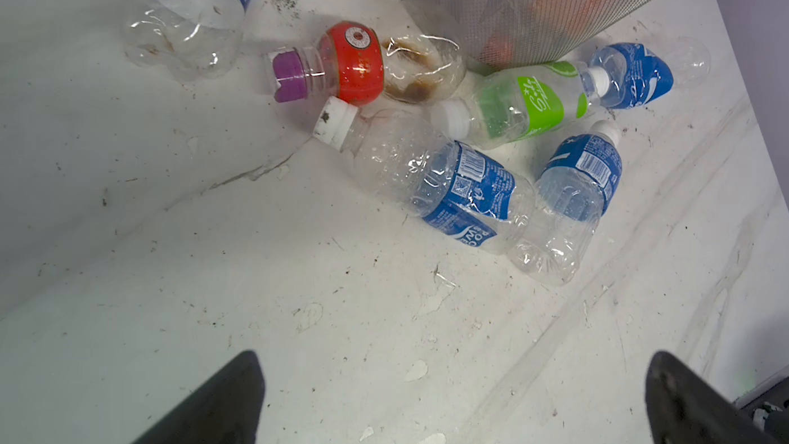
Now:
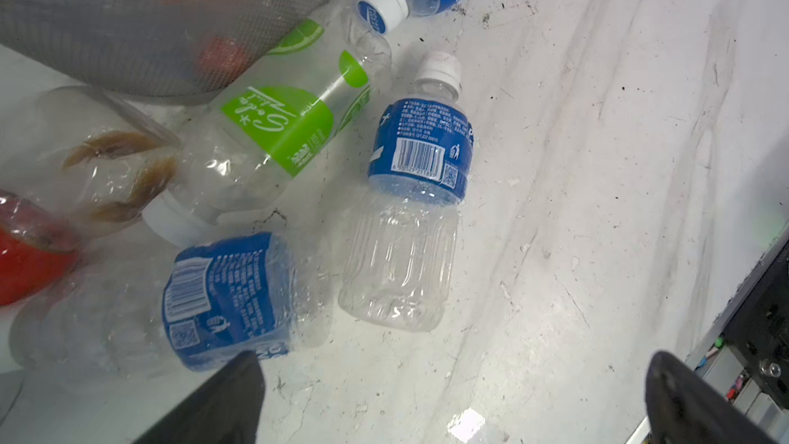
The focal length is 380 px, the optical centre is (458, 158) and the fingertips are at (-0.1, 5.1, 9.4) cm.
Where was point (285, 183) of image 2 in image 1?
[506, 143]
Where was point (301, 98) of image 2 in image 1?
[555, 101]
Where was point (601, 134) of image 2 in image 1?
[666, 247]
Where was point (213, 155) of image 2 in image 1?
[510, 100]
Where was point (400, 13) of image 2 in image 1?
[603, 92]
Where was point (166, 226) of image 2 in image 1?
[456, 120]
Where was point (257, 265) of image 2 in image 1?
[510, 175]
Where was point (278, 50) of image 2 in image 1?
[551, 68]
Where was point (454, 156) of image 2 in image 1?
[612, 181]
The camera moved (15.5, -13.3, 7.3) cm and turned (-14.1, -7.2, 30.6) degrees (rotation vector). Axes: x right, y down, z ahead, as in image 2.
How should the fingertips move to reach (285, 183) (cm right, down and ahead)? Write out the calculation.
Match in image 1: (506, 143)
Lens distortion: small
Corrected for the turn = (506, 143) rotated by (14.1, 7.2, -30.6) degrees = (516, 12)
Disparity in x = 516 − 285 = 231 px
Pixels from centre = 516 − 458 = 58 px
Depth = (focal length × move right − pixels from centre × move ahead) / disparity = (380 × 15.5 − 58 × 7.3) / 231 = (5890 − 423.4) / 231 = 5466.6 / 231 = 23.7 cm
Right of the camera = (x − centre x) × depth / focal length = (285 − 458) × 23.7 / 380 = -10.8 cm
Down from the camera = (y − centre y) × depth / focal length = (183 − 158) × 23.7 / 380 = 1.6 cm
Offset = (right, down, depth) − fingertips = (-10.8, 1.6, 23.7) − (-0.1, 5.1, 9.4) = (-10.7, -3.5, 14.3) cm
Would the fingertips close on that exact spot? no
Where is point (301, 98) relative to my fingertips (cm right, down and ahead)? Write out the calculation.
Match in image 1: (555, 101)
Lens distortion: small
Corrected for the turn = (555, 101) rotated by (14.1, 7.2, -30.6) degrees = (542, -62)
Disparity in x = 542 − 301 = 241 px
Pixels from centre = 542 − 458 = 84 px
Depth = (focal length × move right − pixels from centre × move ahead) / disparity = (380 × 15.5 − 84 × 7.3) / 241 = (5890 − 613.2) / 241 = 5276.8 / 241 = 21.9 cm
Right of the camera ≈ -9.0 cm
Down from the camera ≈ -3.2 cm
Offset = (right, down, depth) − fingertips = (-9.0, -3.2, 21.9) − (-0.1, 5.1, 9.4) = (-8.9, -8.3, 12.5) cm
Would the fingertips close on that exact spot? no
